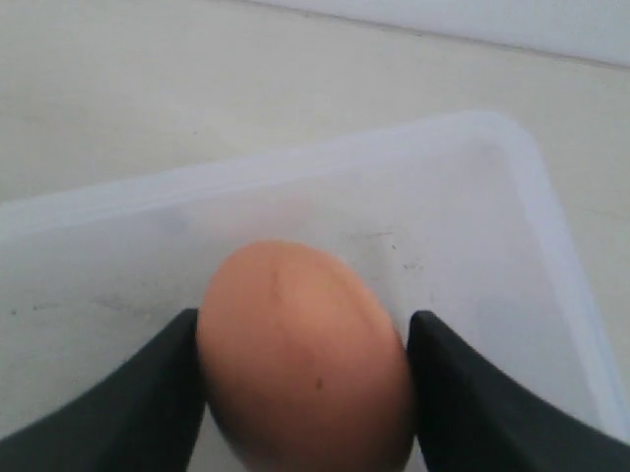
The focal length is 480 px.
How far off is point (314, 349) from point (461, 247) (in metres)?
0.07

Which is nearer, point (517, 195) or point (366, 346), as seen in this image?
point (366, 346)

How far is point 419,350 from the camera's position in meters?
0.10

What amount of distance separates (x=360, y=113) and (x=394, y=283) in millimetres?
57

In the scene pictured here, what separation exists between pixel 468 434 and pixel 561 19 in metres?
0.14

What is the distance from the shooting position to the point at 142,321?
140 mm

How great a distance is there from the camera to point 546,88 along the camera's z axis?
162 millimetres

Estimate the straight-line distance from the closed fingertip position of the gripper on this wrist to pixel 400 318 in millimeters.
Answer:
33

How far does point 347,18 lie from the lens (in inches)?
6.64

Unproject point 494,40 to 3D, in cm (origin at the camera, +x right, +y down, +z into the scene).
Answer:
(6.1, -5.9, 16.6)

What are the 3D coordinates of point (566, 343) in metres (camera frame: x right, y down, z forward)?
(0.072, 0.037, 0.140)

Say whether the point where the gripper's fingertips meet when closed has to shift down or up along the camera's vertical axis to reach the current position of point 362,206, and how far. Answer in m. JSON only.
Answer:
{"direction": "up", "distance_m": 0.035}

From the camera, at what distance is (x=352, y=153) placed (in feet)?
0.51

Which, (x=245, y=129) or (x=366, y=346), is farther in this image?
(x=245, y=129)

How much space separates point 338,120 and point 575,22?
8.5 centimetres

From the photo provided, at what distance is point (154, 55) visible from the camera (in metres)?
0.17

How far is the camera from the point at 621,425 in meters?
0.13

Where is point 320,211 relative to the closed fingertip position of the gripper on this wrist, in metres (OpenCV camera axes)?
(0.003, -0.033, 0.030)

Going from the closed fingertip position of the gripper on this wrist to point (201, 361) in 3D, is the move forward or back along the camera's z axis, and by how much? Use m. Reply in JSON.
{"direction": "back", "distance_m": 0.021}

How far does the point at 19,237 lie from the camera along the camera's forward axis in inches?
5.77

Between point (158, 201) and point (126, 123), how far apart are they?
0.03m

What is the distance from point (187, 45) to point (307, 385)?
12.5 centimetres

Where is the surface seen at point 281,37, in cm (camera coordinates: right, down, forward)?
(-1.1, -6.1, 16.7)

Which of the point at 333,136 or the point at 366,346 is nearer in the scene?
the point at 366,346

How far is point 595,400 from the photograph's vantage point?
0.14 meters
